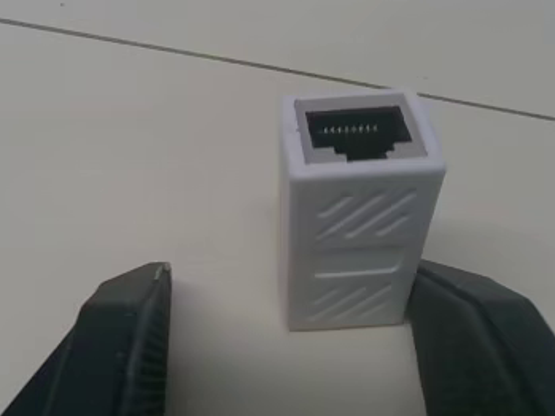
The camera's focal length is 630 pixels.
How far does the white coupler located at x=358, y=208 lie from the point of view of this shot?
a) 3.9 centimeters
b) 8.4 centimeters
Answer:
b
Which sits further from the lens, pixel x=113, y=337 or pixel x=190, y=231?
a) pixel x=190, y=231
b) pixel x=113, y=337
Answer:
a
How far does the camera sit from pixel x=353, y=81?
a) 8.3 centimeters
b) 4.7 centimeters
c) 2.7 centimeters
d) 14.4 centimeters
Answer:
d
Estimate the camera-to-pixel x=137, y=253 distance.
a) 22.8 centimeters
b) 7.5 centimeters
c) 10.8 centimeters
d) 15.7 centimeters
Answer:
c
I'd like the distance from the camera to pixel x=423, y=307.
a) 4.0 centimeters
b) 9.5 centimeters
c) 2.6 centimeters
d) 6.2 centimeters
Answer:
b
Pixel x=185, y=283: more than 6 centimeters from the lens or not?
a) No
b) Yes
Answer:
b
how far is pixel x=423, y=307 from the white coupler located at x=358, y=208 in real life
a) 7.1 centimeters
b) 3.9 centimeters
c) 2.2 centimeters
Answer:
c
